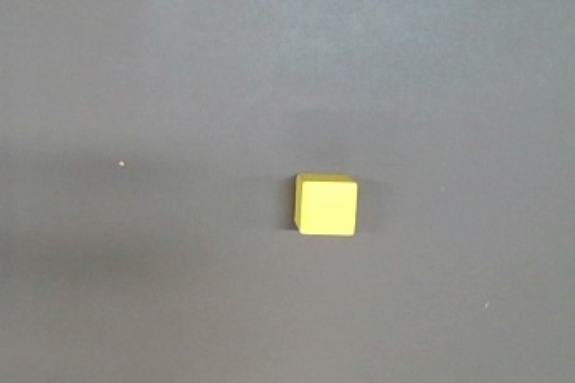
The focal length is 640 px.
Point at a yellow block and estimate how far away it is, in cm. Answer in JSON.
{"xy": [324, 197], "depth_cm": 57.5}
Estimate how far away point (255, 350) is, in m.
0.657
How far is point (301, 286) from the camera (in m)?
0.642
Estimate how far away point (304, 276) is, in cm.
64.0
